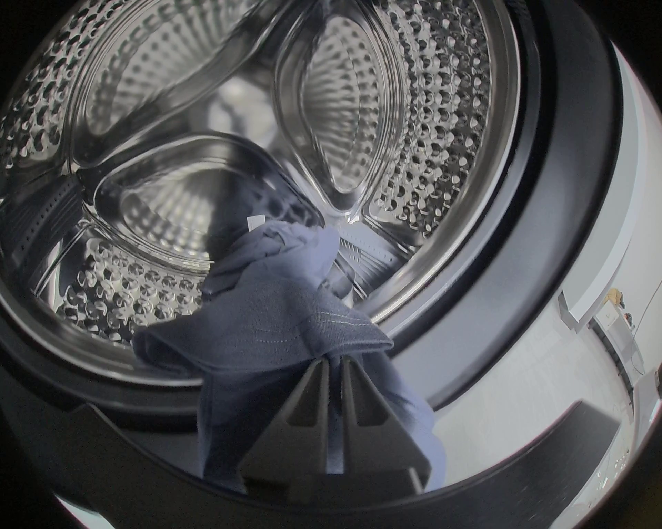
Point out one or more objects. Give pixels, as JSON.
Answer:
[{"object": "steel drum", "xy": [427, 104]}]

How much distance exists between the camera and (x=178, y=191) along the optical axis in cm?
19.1

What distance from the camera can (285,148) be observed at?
0.217 metres

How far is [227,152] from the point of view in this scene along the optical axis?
0.617ft

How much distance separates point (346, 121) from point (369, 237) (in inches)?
7.52

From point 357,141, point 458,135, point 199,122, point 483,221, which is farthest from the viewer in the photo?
point 357,141

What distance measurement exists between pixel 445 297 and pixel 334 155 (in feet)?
0.847

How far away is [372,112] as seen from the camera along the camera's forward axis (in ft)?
0.793

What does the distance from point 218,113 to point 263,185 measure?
0.390 ft

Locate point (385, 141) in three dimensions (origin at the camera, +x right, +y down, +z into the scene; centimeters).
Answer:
(9.8, -21.5, 26.9)

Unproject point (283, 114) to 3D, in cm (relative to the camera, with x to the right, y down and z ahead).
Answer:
(-5.9, -18.8, 18.1)

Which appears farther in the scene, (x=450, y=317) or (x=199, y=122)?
(x=199, y=122)

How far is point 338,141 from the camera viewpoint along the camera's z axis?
0.248 m

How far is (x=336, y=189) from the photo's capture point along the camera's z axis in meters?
0.303

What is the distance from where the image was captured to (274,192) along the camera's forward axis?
0.860 ft

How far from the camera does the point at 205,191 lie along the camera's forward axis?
21.2cm

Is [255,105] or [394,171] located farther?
[394,171]

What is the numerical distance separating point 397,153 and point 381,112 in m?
0.079
